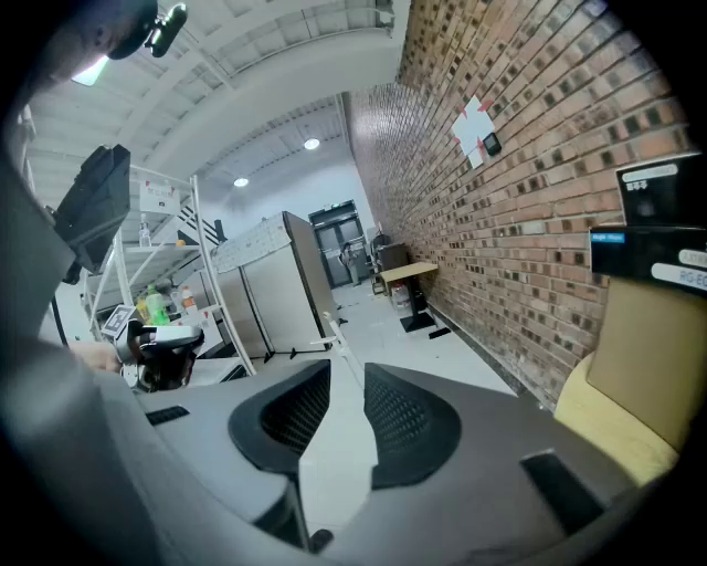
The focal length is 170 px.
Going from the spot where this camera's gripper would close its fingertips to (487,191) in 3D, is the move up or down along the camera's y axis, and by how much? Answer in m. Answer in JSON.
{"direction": "up", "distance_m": 0.533}

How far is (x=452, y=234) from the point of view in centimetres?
121.1

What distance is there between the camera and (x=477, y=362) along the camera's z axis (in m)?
1.071

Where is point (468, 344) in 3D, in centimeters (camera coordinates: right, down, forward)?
(110.2, 57.2, 127.4)

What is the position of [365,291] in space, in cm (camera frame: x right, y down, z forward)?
(49.2, 27.9, 473.5)

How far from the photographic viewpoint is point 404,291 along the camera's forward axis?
2342 millimetres

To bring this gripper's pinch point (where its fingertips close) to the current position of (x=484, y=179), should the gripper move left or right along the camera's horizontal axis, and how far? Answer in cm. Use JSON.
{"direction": "right", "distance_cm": 73.6}

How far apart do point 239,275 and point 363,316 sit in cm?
206.1

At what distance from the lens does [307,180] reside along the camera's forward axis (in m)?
5.982

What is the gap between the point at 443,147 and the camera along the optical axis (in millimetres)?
866

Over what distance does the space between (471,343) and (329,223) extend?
6.137m

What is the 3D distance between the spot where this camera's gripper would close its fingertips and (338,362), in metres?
1.823

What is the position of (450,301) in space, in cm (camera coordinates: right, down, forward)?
(106.4, 20.5, 157.3)

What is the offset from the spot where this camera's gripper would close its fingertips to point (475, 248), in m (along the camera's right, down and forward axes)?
(0.866, -0.278, 0.848)

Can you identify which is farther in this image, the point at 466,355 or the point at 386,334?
the point at 386,334

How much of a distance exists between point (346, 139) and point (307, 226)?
564.9 cm

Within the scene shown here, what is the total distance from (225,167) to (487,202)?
744.4 cm

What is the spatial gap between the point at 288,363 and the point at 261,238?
1616 millimetres

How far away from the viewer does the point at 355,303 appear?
3812mm

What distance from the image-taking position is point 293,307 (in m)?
2.001

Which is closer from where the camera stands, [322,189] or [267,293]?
[267,293]

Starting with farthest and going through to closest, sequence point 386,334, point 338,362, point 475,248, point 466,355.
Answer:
1. point 386,334
2. point 338,362
3. point 466,355
4. point 475,248

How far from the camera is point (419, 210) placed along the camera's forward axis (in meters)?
1.723

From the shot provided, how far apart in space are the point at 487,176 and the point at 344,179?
6433 mm

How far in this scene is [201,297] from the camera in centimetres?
227.0

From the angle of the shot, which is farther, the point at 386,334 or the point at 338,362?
the point at 386,334

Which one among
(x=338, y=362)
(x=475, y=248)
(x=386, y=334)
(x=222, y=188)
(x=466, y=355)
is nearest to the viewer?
(x=475, y=248)
